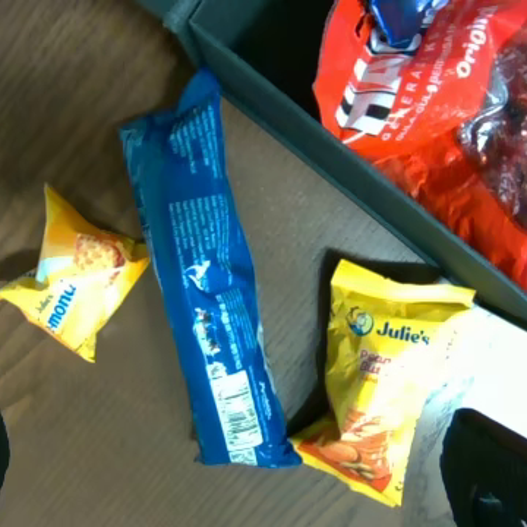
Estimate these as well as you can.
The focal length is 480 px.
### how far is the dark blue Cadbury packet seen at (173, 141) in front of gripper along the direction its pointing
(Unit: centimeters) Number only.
14.3

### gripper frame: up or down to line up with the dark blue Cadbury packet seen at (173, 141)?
up

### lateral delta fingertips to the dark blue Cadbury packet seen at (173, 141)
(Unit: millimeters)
left 20

